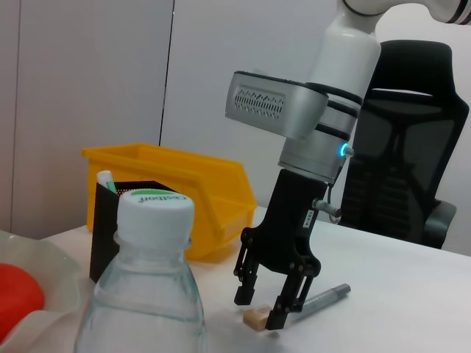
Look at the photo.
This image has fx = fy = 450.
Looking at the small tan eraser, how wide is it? 2.5 centimetres
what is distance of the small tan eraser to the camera 43.8 centimetres
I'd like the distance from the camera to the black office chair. 172.7 centimetres
